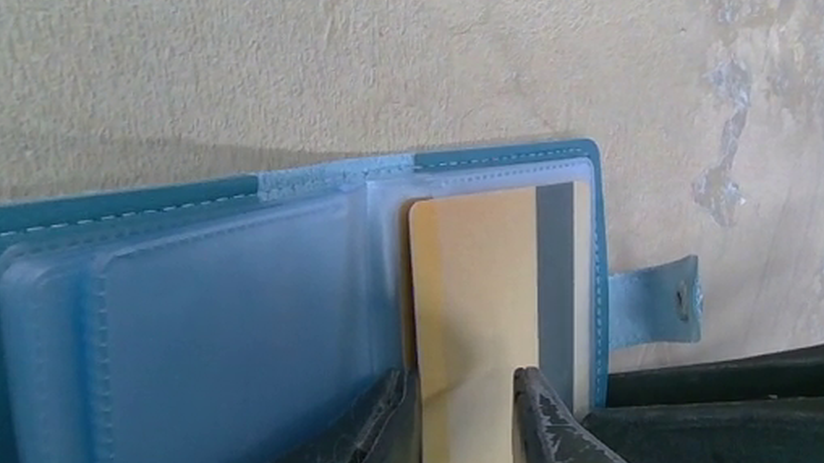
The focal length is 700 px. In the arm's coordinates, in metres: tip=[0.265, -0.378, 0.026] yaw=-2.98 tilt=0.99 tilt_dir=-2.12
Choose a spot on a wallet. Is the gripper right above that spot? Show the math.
Wallet: at (94, 348)
Going straight down, the gripper lands at: (452, 380)
Offset right in the image: about -0.070 m
Offset up in the image: about 0.020 m
Image right, in the arm's axes = (cos(yaw), sin(yaw)) = (cos(-2.98), sin(-2.98)) = (-0.987, -0.161)
Image up, in the arm's axes = (-sin(yaw), cos(yaw)) = (0.161, -0.987)
Move = offset right * image right + offset up * image up = -0.070 * (-0.987, -0.161) + 0.020 * (0.161, -0.987) = (0.072, -0.008) m
Target = tip + move = (0.265, -0.378) + (0.072, -0.008) = (0.337, -0.386) m
Distance to move = sqrt(0.072^2 + (-0.008)^2) = 0.072 m
Lined up (within 0.02 m)? 0.072 >= 0.02, so no
